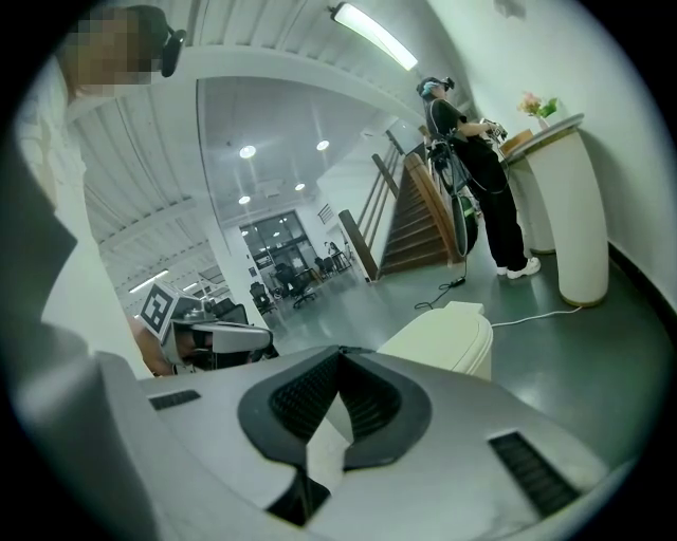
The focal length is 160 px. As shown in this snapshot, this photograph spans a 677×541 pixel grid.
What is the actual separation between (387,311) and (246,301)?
2.33 metres

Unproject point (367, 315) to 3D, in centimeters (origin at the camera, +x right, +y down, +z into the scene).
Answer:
(31.6, 52.8, 173.4)

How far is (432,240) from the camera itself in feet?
6.93

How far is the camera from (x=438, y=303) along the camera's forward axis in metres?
1.16

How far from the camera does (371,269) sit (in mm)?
2820

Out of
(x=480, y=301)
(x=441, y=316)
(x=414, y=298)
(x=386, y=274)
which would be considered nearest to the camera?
(x=441, y=316)

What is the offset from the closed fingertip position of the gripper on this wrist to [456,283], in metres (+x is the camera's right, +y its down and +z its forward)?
(1.052, 0.083, 1.129)

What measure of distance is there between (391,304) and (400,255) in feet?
4.16

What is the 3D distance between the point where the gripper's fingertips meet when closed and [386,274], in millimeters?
2774

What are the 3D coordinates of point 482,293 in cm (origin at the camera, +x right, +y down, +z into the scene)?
(104.3, 18.0, 92.3)

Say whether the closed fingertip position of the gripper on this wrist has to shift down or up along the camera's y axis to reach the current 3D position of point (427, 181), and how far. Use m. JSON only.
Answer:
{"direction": "up", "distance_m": 1.008}

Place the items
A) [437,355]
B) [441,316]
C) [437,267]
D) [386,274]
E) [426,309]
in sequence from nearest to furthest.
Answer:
[437,355]
[441,316]
[426,309]
[437,267]
[386,274]

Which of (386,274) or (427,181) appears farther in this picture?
(386,274)

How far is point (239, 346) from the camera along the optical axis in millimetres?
175

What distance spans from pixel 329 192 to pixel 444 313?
10.137 ft

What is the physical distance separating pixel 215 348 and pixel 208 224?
3.42 metres

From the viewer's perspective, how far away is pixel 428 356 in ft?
0.96

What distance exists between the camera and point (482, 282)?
1.01m

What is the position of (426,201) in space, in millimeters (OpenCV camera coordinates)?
(984, -759, 1588)

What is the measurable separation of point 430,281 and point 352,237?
61.81 inches

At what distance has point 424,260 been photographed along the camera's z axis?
2.10 m

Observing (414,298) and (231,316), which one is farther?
(231,316)

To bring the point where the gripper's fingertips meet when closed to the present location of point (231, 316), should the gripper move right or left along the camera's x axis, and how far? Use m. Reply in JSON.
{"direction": "left", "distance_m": 1.446}

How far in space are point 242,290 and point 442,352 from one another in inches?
117.43

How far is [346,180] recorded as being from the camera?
3288 millimetres

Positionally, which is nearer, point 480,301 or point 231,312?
point 480,301

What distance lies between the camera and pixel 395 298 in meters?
1.72
